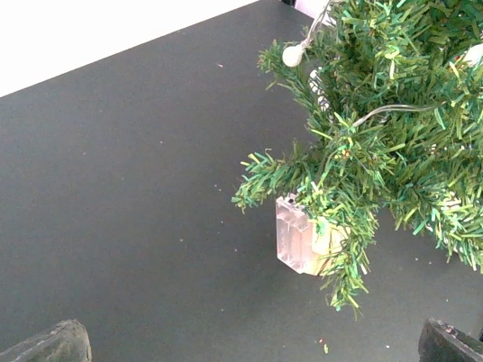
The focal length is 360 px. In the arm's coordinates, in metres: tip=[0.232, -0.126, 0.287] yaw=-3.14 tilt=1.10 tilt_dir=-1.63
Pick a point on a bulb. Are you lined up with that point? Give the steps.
Bulb: pixel (292, 56)
Spot straight below the gripper: below the picture
Error right in the picture ≈ 0.028 m
Error up in the picture ≈ 0.221 m
Picture right, in the arm's axes = (cos(yaw), sin(yaw)) = (cos(-3.14), sin(-3.14)) = (-1.000, -0.002)
Picture up, in the arm's axes = (-sin(yaw), cos(yaw)) = (0.002, -1.000)
Move = error right × picture right + error up × picture up = 0.028 × (-1.000, -0.002) + 0.221 × (0.002, -1.000) = (-0.028, -0.221) m
Target = tip + move = (0.232, -0.126) + (-0.028, -0.221) = (0.204, -0.347) m
Length of the move = √((-0.028)² + (-0.221)²) = 0.223 m
Lined up (within 0.02 m)? 0.223 ≥ 0.02, so no
